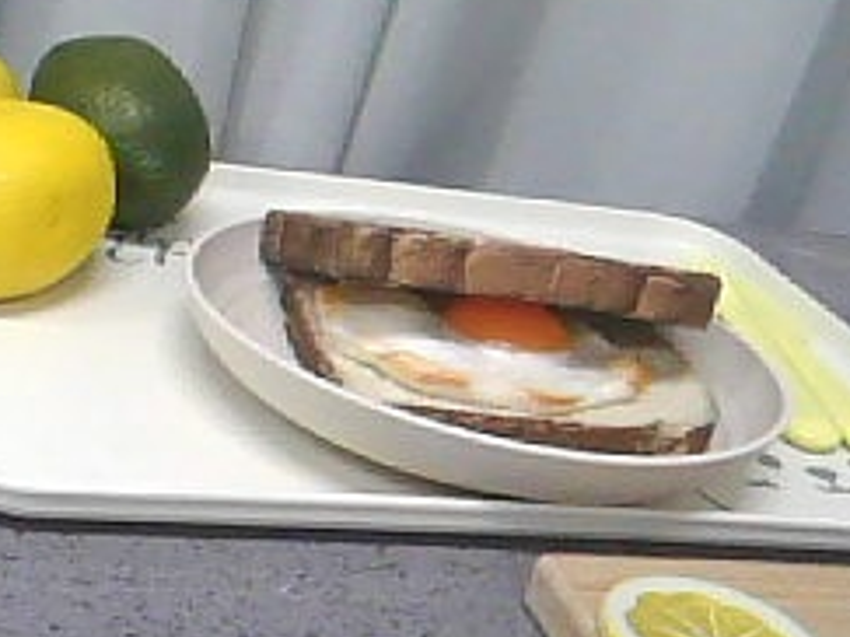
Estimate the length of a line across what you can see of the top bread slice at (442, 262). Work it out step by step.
Physical size ≈ 14.7 cm
Opposite edges: (264, 238), (714, 299)
Size in the image = √((714 − 264)² + (299 − 238)²) = 454 px
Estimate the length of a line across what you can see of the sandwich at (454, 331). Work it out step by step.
Physical size ≈ 13.9 cm
Opposite edges: (282, 304), (693, 369)
Size in the image = √((693 − 282)² + (369 − 304)²) = 416 px
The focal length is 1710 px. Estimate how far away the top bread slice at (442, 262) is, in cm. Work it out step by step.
Depth = focal length × physical size / size in the image = 1710 × 14.7 / 454 = 55.4 cm
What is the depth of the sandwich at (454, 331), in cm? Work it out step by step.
Depth = focal length × physical size / size in the image = 1710 × 13.9 / 416 = 57.1 cm
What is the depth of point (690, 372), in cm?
57.0
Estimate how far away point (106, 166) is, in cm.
56.8
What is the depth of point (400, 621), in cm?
44.4
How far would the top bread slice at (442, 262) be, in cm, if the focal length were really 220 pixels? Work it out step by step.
Depth = focal length × physical size / size in the image = 220 × 14.7 / 454 = 7.1 cm
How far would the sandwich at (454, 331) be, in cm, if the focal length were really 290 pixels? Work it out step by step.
Depth = focal length × physical size / size in the image = 290 × 13.9 / 416 = 9.7 cm
